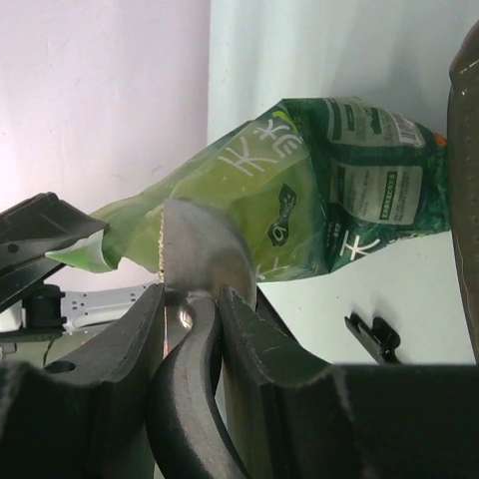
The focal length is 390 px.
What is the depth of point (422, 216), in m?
0.302
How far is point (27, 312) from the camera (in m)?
0.681
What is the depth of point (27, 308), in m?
0.683
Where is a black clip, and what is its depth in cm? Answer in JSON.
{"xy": [381, 339], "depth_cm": 38.0}
